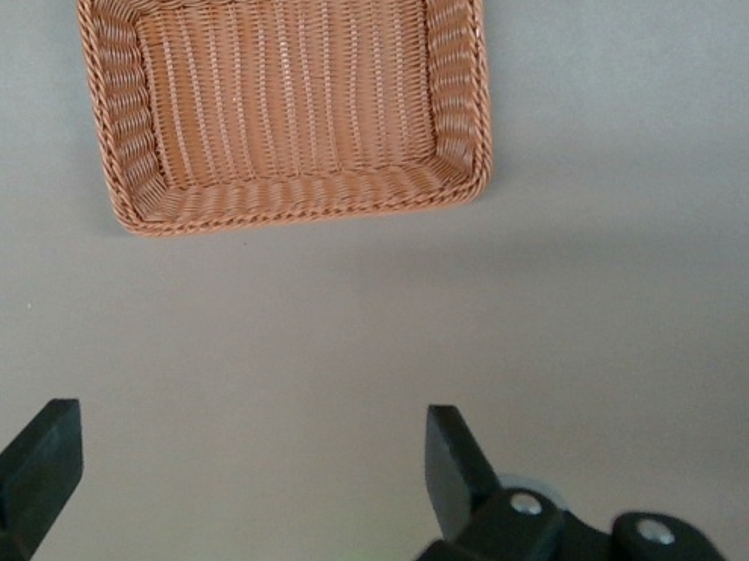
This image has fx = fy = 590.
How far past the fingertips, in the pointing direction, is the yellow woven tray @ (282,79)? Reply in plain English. Estimated 42.0 centimeters.
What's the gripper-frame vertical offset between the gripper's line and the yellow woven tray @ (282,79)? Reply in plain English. It's 15.8 centimeters up.
